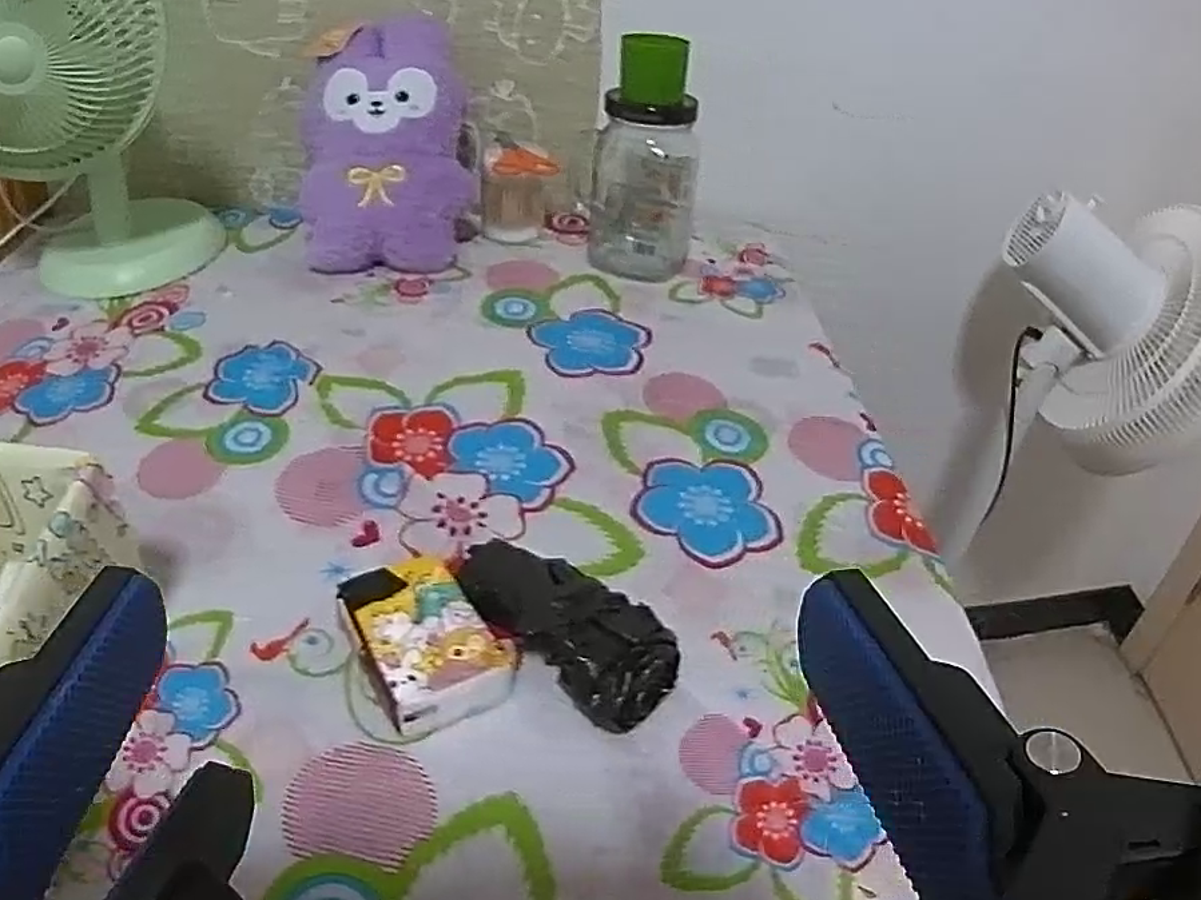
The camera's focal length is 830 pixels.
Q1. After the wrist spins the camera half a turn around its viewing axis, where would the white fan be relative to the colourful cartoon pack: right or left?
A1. left

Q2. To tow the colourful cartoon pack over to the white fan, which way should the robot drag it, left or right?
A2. right

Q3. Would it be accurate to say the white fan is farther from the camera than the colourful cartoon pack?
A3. yes

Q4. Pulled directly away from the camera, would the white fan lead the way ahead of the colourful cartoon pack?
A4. yes

